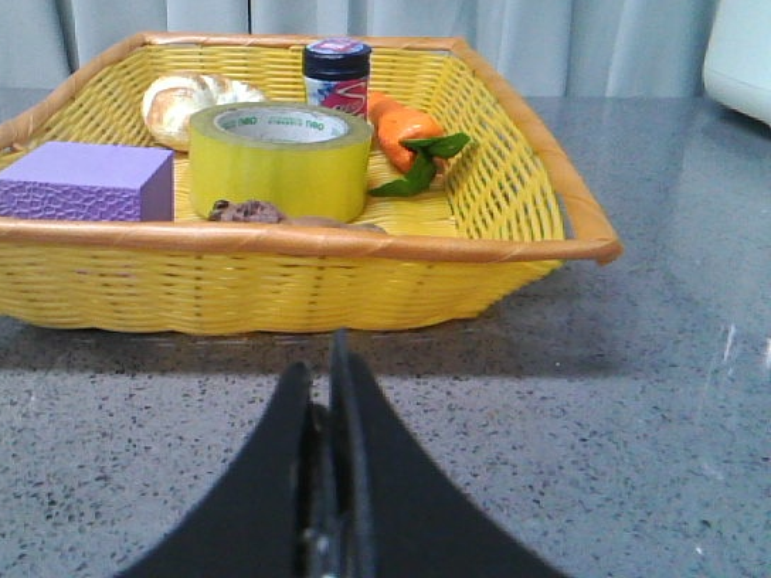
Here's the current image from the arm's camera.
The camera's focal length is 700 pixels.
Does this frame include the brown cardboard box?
no
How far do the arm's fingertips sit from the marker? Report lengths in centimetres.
I can't answer that: there isn't a marker in the photo.
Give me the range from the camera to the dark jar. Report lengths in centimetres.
approximately 47.6 cm
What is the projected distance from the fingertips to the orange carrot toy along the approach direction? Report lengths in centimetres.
approximately 35.6 cm
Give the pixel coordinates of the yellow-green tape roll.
x=278, y=159
